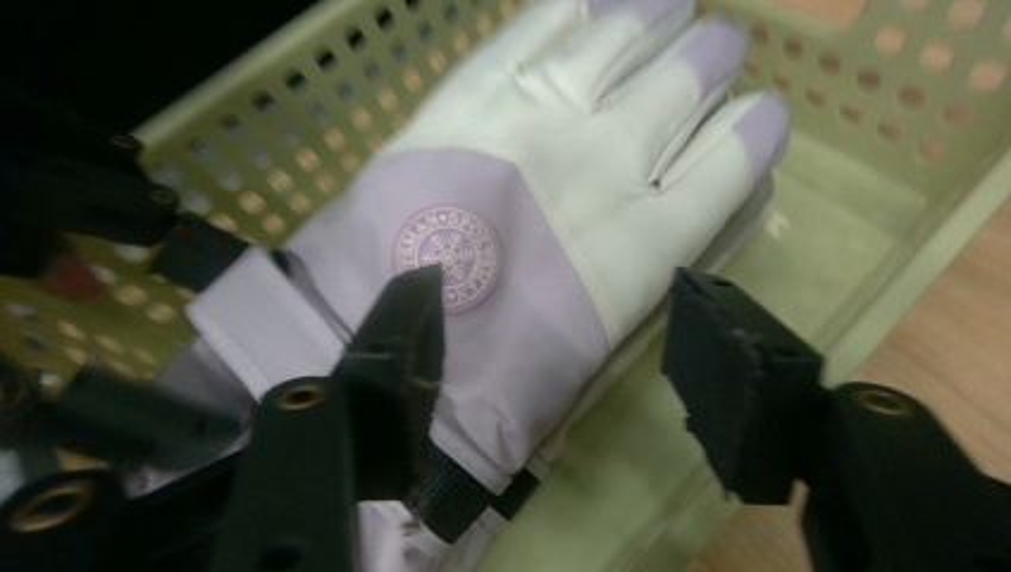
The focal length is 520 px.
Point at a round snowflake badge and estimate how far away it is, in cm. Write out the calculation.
Position in the image: (447, 237)
Edges: (408, 219), (490, 285)
Apparent span = √((490 − 408)² + (285 − 219)²) = 105 px
Physical span ≈ 2.9 cm
Depth = focal length × physical span ÷ apparent span = 520 × 2.9 ÷ 105 = 14.4 cm
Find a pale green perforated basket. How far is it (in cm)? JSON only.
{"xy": [885, 67], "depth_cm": 18.2}
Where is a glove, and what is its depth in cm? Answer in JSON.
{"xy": [573, 165], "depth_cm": 14.9}
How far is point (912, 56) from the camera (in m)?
0.174
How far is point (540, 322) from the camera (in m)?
0.139
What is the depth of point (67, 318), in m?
0.185
